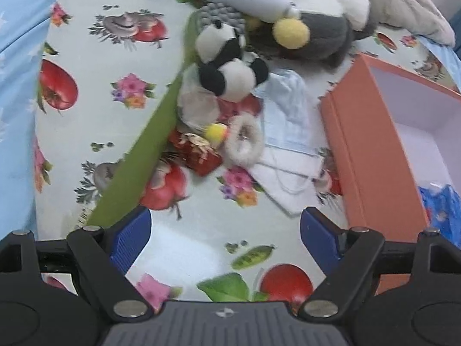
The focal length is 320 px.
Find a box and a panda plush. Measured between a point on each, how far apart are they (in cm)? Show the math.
Box: at (398, 106), depth ≈ 51.8 cm
Panda plush: at (226, 73), depth ≈ 38.2 cm
Gap in the image plane ≈ 30.8 cm
Depth gap = 51.8 − 38.2 = 13.6 cm
Straight-line distance = √(gap in the image plane² + depth gap²) = √(30.8² + 13.6²) = 33.7 cm
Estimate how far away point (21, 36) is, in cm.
37.4
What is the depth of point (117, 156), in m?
0.345
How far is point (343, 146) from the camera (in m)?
0.430
